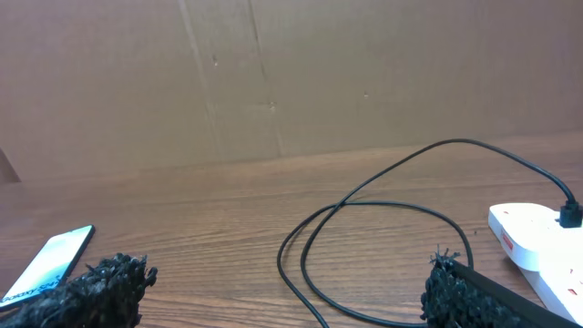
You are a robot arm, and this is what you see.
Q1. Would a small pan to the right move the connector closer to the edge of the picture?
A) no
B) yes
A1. A) no

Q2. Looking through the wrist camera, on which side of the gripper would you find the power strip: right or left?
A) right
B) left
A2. A) right

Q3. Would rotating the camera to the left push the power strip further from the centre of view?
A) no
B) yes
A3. B) yes

